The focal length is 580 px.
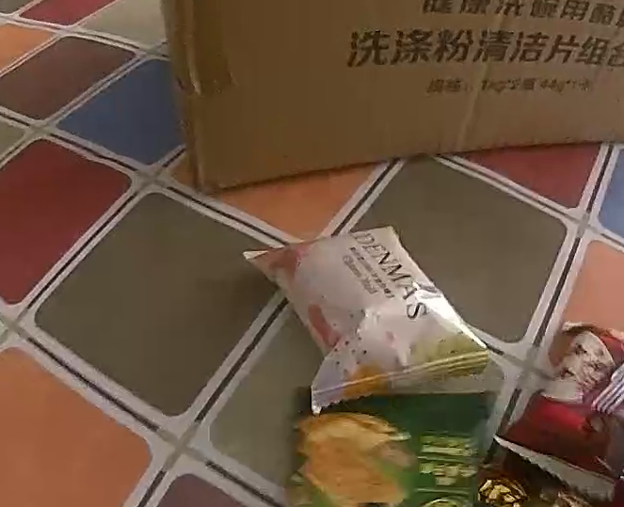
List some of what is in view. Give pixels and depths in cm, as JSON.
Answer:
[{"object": "green cracker packet", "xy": [407, 488], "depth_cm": 12.2}]

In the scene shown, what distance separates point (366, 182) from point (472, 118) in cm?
4.7

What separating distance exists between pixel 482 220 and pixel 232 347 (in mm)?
100

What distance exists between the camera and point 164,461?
144 mm

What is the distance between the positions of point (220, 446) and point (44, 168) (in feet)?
0.482

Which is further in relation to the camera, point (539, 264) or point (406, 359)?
point (539, 264)

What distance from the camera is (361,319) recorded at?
13.7 centimetres

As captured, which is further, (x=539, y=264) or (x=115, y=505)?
(x=539, y=264)

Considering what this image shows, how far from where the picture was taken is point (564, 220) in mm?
206

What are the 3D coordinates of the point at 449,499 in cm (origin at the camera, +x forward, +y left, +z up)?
(11.9, -3.0, -5.5)

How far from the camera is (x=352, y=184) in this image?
214mm

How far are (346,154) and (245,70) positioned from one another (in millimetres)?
56

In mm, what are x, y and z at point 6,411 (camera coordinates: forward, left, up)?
(153, 94, -41)

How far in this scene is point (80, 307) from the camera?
178 mm

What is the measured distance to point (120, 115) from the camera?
0.246m

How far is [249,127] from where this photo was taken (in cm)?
18.7

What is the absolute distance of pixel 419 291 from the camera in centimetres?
14.4
